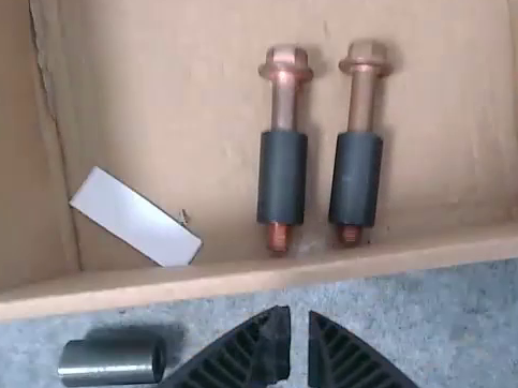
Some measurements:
What would the white slip at pixel <135, 217> measure tip to tip?
A: 11.1 centimeters
B: 5.1 centimeters
Answer:
B
Measure the width of the white slip at pixel <135, 217> from the image. [cm]
Answer:
1.9 centimeters.
Depth check: which is nearer the camera, the white slip at pixel <135, 217> or the box at pixel <298, 273>?
A: the white slip
B: the box
Answer:
B
Estimate, in the real 3D scene, the distance from the box at pixel <298, 273> to the white slip at pixel <135, 217>.
A: 13.3 centimeters
B: 19.0 centimeters
C: 9.3 centimeters
Answer:
C
